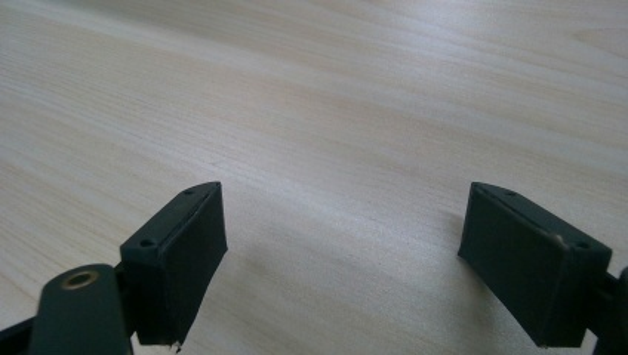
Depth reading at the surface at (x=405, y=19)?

About 152 millimetres.

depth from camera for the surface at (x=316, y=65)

About 147 millimetres.

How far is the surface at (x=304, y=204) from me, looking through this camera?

About 118 millimetres.

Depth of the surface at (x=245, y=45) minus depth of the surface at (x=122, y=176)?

About 26 millimetres.

